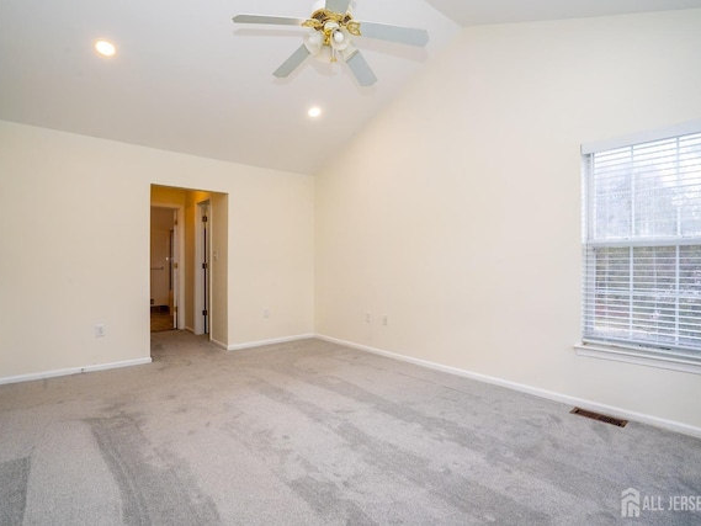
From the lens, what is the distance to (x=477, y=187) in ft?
11.8

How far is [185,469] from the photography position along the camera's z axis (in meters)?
2.08

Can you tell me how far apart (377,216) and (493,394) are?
2441 mm

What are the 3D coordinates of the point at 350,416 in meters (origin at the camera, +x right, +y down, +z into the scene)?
(0.00, 1.16, 2.79)

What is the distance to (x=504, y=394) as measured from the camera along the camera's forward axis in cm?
321

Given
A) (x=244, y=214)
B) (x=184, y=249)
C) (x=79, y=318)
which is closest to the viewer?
(x=79, y=318)

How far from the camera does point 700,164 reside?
2415mm

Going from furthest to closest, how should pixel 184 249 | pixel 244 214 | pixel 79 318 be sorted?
pixel 184 249 > pixel 244 214 > pixel 79 318

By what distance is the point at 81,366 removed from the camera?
3.94 m

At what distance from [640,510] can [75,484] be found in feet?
9.24

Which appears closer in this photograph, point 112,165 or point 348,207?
point 112,165

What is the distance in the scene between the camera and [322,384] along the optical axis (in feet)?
11.5

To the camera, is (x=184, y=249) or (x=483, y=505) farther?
(x=184, y=249)

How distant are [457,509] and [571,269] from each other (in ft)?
6.90

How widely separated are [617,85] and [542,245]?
1291 mm

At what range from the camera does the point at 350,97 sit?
420cm

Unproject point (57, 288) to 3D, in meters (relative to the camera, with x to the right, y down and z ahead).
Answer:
(-2.97, 0.26, 3.82)

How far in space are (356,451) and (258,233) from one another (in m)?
3.56

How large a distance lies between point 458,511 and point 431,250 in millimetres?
2662

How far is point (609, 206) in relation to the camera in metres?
2.83

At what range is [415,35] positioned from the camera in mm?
2255

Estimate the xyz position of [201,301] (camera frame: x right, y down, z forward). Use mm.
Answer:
(-2371, 611, 5948)

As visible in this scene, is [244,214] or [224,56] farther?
[244,214]
